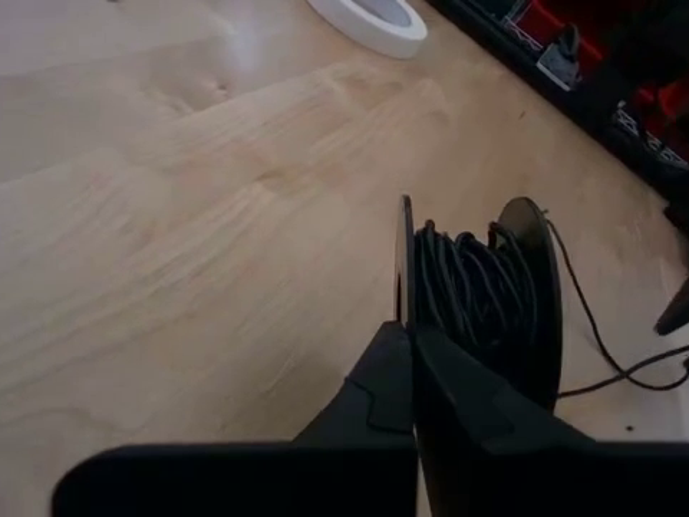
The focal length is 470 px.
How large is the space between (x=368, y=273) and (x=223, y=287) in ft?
0.220

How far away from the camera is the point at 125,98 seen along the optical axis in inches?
8.01

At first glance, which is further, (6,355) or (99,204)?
(99,204)

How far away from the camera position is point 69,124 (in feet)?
0.593

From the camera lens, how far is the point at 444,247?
12.7cm

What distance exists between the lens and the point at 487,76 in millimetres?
481

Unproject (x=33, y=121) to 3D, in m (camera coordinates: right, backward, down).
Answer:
(-0.112, -0.173, -0.049)

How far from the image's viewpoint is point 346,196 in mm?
236

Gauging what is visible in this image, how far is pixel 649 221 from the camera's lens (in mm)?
444

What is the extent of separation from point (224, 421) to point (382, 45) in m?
0.323

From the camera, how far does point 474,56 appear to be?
1.649 feet

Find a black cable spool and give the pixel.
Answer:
(481,293)

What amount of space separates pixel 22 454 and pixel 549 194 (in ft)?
1.193

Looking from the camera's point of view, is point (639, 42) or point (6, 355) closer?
point (6, 355)

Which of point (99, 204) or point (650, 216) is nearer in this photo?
point (99, 204)

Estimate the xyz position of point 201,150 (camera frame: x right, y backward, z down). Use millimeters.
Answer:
(-62, -206, -47)

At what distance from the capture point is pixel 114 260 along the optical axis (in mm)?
154

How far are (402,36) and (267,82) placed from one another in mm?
157
